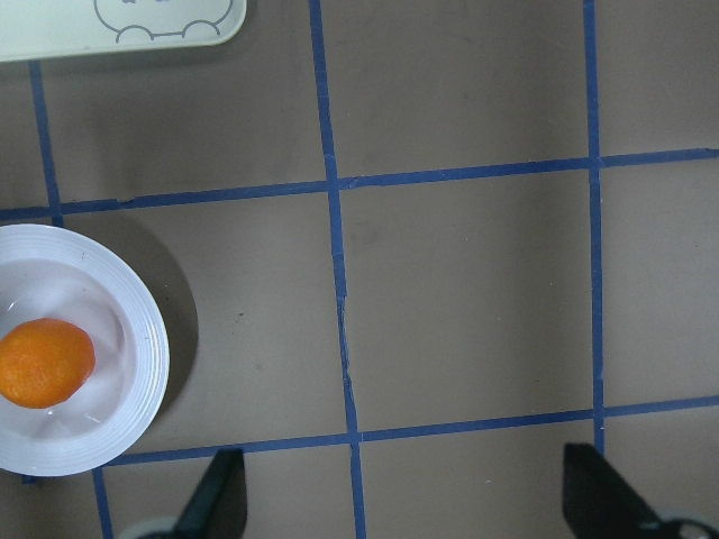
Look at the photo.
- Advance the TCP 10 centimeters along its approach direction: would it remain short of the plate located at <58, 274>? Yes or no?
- yes
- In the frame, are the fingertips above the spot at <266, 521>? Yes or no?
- yes
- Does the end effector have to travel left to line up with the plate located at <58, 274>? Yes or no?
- yes
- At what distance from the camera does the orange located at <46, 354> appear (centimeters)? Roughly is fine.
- 41 centimeters
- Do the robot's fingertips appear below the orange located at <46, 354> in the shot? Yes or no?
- yes
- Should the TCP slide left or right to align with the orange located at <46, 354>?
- left
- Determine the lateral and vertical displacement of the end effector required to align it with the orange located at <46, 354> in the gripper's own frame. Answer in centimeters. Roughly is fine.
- 26 centimeters left, then 4 centimeters down
